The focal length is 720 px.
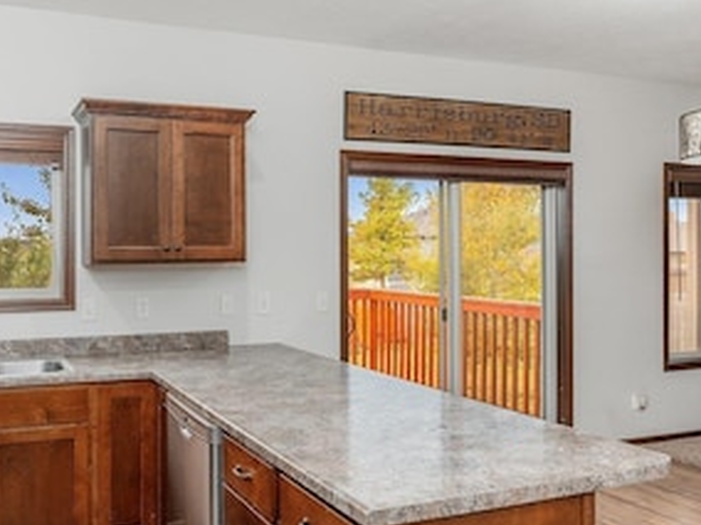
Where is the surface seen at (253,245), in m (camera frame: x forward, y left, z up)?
(4.01, 0.56, 0.10)

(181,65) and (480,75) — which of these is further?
(480,75)

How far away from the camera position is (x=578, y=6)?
3806mm

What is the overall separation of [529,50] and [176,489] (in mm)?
3302

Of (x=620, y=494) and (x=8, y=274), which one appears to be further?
(x=620, y=494)

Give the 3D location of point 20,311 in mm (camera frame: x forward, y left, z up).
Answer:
(3367, 1639, -246)

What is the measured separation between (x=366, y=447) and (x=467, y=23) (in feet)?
9.04

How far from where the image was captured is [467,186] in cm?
489

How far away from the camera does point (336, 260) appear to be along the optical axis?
168 inches

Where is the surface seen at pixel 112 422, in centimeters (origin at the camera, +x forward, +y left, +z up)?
(301, 104, -70)

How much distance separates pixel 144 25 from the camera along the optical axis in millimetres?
3707

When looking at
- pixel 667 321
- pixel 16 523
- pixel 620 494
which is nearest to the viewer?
pixel 16 523

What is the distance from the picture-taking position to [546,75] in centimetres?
506

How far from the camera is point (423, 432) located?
2.13 meters

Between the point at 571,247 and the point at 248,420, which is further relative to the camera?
the point at 571,247

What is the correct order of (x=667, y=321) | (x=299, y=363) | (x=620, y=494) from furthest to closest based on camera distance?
(x=667, y=321)
(x=620, y=494)
(x=299, y=363)

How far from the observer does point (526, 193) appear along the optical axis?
516 centimetres

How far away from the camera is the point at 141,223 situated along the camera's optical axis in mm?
3351

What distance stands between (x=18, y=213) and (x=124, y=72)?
92 centimetres

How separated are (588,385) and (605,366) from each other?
20 centimetres

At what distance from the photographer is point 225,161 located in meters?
3.56

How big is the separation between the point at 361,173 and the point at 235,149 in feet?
3.39

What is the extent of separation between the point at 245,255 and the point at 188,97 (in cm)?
94
